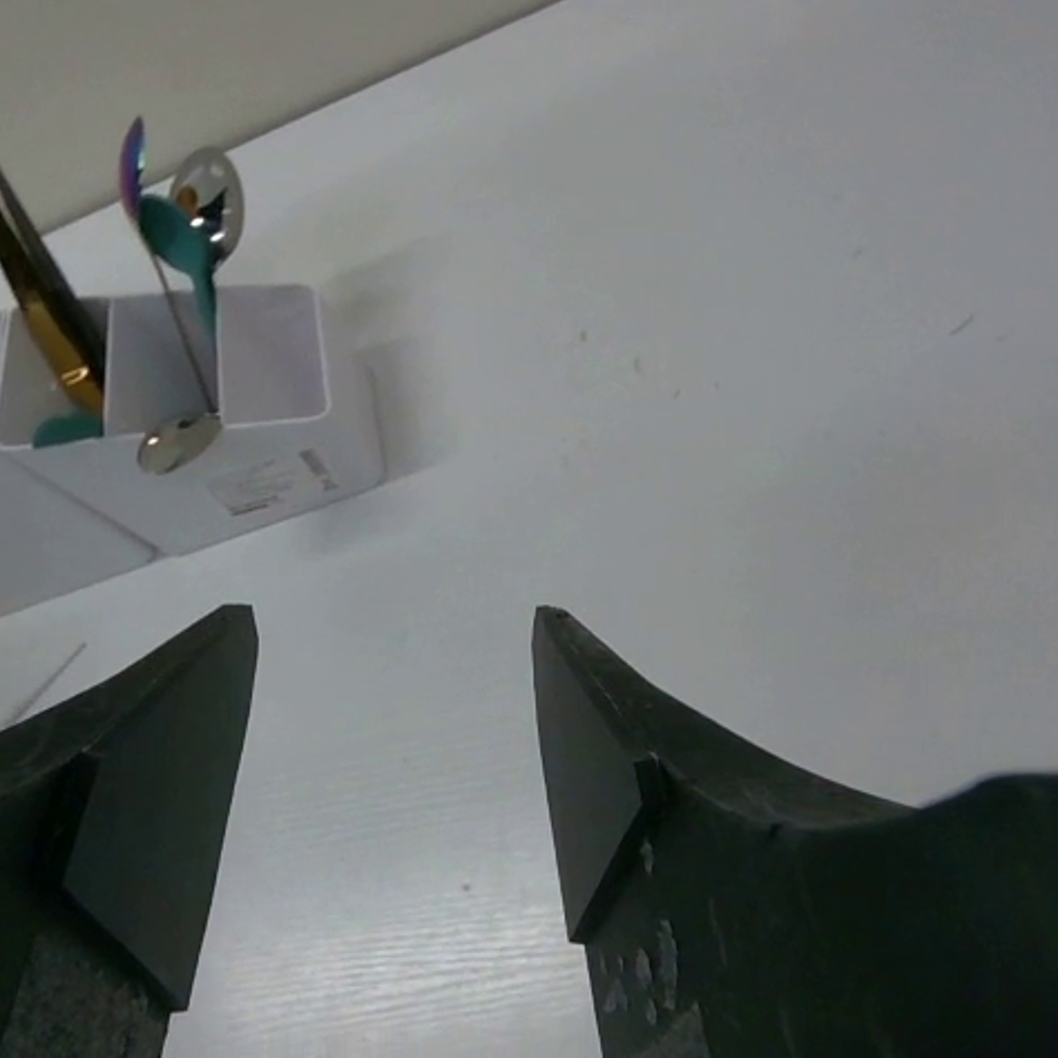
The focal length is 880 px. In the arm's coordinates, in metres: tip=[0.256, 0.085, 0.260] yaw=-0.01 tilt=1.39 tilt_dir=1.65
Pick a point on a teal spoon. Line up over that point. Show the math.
Teal spoon: pixel (164, 222)
Going straight down, the gripper lands at: (656, 838)
Offset right in the image ~ -0.183 m
Offset up in the image ~ 0.278 m
Image right, in the arm's axes = (cos(yaw), sin(yaw)) = (cos(-0.01), sin(-0.01)) = (1.000, -0.010)
Image up, in the arm's axes = (-sin(yaw), cos(yaw)) = (0.010, 1.000)
Move = offset right * image right + offset up * image up = -0.183 * (1.000, -0.010) + 0.278 * (0.010, 1.000) = (-0.180, 0.280) m
New position = tip + move = (0.256, 0.085) + (-0.180, 0.280) = (0.076, 0.365) m
Length of the move = sqrt((-0.180)**2 + 0.280**2) = 0.333 m
Already lined up (within 0.02 m)? 0.333 >= 0.02, so no
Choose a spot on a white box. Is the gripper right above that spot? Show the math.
White box: pixel (5, 523)
Going straight down, the gripper lands at: (656, 838)
Offset right in the image ~ -0.301 m
Offset up in the image ~ 0.157 m
Image right, in the arm's axes = (cos(yaw), sin(yaw)) = (cos(-0.01), sin(-0.01)) = (1.000, -0.010)
Image up, in the arm's axes = (-sin(yaw), cos(yaw)) = (0.010, 1.000)
Move = offset right * image right + offset up * image up = -0.301 * (1.000, -0.010) + 0.157 * (0.010, 1.000) = (-0.299, 0.160) m
New position = tip + move = (0.256, 0.085) + (-0.299, 0.160) = (-0.043, 0.245) m
Length of the move = sqrt((-0.299)**2 + 0.160**2) = 0.339 m
Lined up (within 0.02 m)? 0.339 >= 0.02, so no
